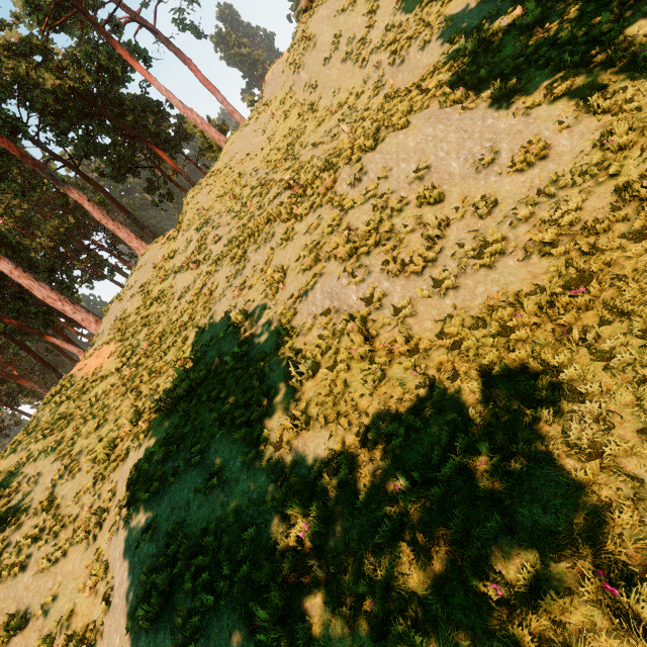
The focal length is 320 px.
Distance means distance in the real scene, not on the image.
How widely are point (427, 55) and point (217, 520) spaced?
16509 millimetres

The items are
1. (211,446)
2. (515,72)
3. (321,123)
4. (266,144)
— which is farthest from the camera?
(266,144)

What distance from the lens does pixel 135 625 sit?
5.94 m

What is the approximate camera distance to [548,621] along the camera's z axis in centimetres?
313

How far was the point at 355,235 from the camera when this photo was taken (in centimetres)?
863

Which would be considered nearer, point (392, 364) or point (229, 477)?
point (392, 364)

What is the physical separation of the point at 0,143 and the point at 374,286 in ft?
84.5

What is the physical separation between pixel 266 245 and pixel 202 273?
5160 millimetres

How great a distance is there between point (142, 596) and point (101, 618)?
7.55ft

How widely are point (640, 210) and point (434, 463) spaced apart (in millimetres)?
5109

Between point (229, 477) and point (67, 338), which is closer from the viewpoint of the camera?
point (229, 477)

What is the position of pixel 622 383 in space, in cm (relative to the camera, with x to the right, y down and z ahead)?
(377, 76, 408)

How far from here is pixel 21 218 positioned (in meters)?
43.7

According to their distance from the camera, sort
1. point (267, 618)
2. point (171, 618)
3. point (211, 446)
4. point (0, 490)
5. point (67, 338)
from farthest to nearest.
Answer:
point (67, 338)
point (0, 490)
point (211, 446)
point (171, 618)
point (267, 618)

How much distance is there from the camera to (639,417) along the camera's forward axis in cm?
378

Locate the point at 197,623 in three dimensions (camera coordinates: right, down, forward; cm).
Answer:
(-193, 460, 496)

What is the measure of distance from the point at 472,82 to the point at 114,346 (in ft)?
60.5

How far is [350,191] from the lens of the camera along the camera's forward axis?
32.6 ft

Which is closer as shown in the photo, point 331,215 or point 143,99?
point 331,215

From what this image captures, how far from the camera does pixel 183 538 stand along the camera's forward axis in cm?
619

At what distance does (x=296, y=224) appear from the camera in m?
11.0

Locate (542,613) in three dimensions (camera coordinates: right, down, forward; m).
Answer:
(2.14, 2.83, 3.16)

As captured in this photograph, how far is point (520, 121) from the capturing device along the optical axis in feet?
24.3
